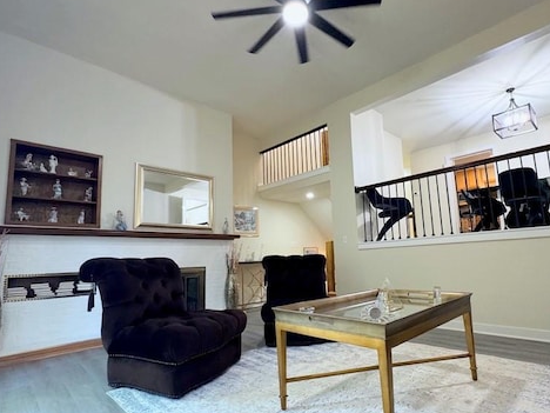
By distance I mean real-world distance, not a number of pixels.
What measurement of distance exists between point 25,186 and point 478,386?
478cm

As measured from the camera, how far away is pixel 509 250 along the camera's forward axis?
313 centimetres

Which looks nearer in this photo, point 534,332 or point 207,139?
point 534,332

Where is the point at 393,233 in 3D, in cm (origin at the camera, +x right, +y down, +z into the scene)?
(208, 48, 527)

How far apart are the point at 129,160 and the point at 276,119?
270cm

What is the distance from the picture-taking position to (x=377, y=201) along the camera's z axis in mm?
4504

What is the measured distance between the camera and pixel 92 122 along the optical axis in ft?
14.4

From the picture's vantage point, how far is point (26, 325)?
3488 mm

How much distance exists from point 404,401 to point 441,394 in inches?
10.1

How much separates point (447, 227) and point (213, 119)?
5.10m

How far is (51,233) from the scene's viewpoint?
12.3 feet

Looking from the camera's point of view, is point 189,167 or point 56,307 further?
point 189,167

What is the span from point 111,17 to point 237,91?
1843mm

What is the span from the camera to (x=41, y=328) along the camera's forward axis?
11.7 feet

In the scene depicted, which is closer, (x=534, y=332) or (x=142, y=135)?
(x=534, y=332)

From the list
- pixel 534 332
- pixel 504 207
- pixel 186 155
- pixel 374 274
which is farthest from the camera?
pixel 186 155

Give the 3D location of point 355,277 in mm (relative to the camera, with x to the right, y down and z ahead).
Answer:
(1245, 1078, 4620)

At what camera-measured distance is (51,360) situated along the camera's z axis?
10.7ft

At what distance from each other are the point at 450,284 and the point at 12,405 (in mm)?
4063

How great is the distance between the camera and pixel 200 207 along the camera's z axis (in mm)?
5210

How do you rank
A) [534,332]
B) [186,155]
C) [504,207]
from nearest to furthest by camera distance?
[534,332] → [504,207] → [186,155]

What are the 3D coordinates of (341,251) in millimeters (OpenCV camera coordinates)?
(1082, 718, 4886)

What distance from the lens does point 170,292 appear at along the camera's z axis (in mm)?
2885
